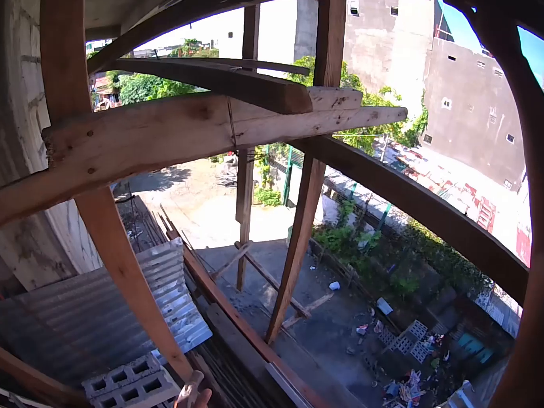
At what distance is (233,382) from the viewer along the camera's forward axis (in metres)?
1.13

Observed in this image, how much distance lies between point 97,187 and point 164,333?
0.58 m

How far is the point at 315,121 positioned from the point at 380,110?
14.44 inches

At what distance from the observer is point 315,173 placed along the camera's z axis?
0.72m

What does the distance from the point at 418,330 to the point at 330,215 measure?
4.01m

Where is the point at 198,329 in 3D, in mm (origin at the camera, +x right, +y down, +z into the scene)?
(-445, 794, 1332)

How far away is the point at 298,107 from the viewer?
312 mm

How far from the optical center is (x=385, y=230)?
17.164ft

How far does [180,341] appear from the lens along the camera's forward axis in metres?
1.25

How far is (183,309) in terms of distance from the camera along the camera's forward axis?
133.0 centimetres

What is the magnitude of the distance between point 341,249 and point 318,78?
5749 mm

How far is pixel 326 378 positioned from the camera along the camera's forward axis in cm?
128.6

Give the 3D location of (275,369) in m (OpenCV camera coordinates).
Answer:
(0.046, 0.949, 1.163)

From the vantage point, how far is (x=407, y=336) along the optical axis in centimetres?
354.1

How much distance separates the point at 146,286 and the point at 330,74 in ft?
2.34

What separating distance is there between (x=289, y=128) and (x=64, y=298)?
1.15 m

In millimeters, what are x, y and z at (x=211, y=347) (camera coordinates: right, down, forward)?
(-361, 908, 1304)

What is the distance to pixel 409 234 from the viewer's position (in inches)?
184.08
